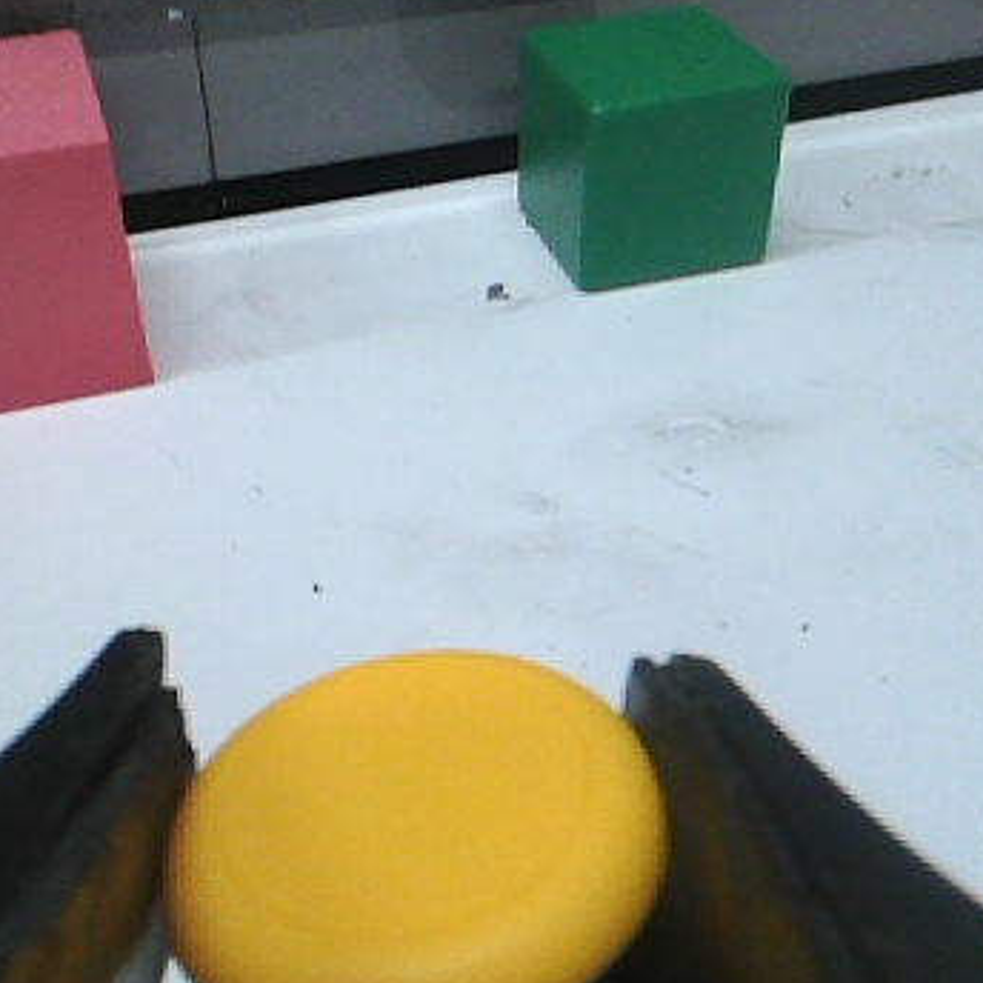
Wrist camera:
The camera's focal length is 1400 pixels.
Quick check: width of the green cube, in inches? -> ~2.5 inches
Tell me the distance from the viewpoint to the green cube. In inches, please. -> ~12.1 inches
